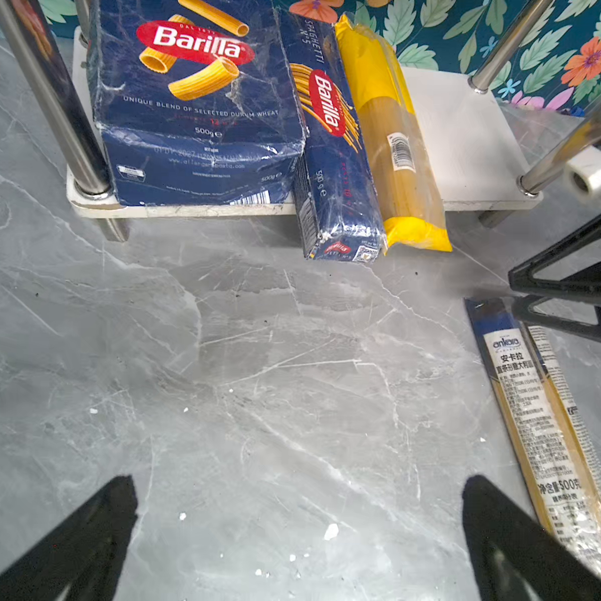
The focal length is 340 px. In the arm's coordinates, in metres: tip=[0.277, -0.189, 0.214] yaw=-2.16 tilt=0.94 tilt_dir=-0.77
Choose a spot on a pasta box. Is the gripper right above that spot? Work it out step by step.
Pasta box: at (194, 92)
Going straight down, the gripper lands at: (236, 487)
Error right in the picture ≈ -0.061 m
Error up in the picture ≈ 0.246 m
Picture right, in the arm's axes = (cos(yaw), sin(yaw)) = (cos(-2.16), sin(-2.16)) = (-0.556, -0.831)
Picture up, in the arm's axes = (-sin(yaw), cos(yaw)) = (0.831, -0.556)
Move = error right × picture right + error up × picture up = -0.061 × (-0.556, -0.831) + 0.246 × (0.831, -0.556) = (0.238, -0.086) m
New position = tip + move = (0.277, -0.189) + (0.238, -0.086) = (0.515, -0.275) m
Distance to move = √(0.238² + (-0.086)²) = 0.253 m
Lined up (within 0.02 m)? 0.253 ≥ 0.02, so no
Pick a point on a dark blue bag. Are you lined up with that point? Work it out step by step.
Dark blue bag: at (335, 155)
Going straight down, the gripper lands at: (236, 487)
Error right in the picture ≈ 0.053 m
Error up in the picture ≈ 0.232 m
Picture right, in the arm's axes = (cos(yaw), sin(yaw)) = (cos(-2.16), sin(-2.16)) = (-0.556, -0.831)
Picture up, in the arm's axes = (-sin(yaw), cos(yaw)) = (0.831, -0.556)
Move = error right × picture right + error up × picture up = 0.053 × (-0.556, -0.831) + 0.232 × (0.831, -0.556) = (0.163, -0.173) m
New position = tip + move = (0.277, -0.189) + (0.163, -0.173) = (0.440, -0.362) m
Distance to move = √(0.163² + (-0.173)²) = 0.238 m
Lined up (within 0.02 m)? 0.238 ≥ 0.02, so no
